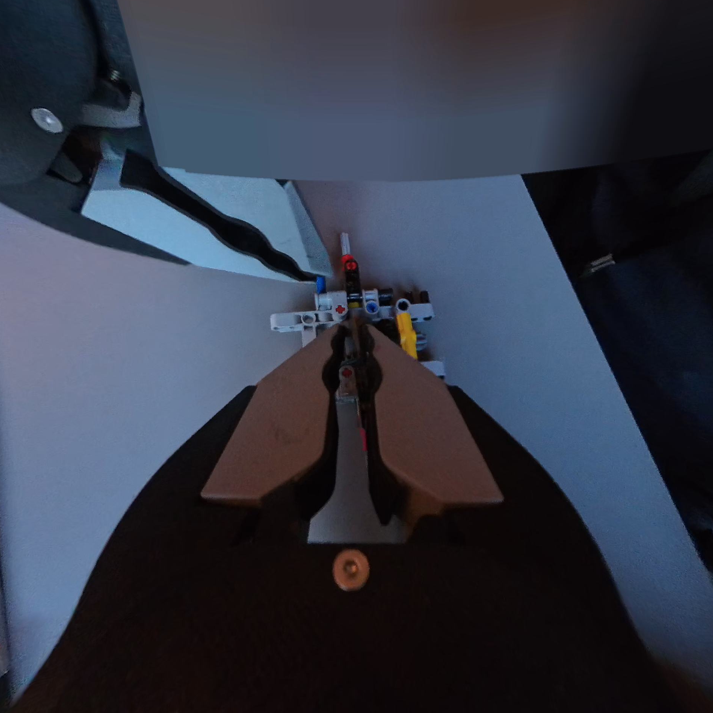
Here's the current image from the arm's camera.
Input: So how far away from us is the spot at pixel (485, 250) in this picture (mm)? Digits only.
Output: 189
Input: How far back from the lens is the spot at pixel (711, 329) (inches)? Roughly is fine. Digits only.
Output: 7
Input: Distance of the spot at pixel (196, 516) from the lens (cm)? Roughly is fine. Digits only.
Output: 6
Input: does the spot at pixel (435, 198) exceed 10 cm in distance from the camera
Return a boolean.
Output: true
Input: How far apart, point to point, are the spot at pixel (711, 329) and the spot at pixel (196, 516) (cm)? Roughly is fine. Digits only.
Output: 27
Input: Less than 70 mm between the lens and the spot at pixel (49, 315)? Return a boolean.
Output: false
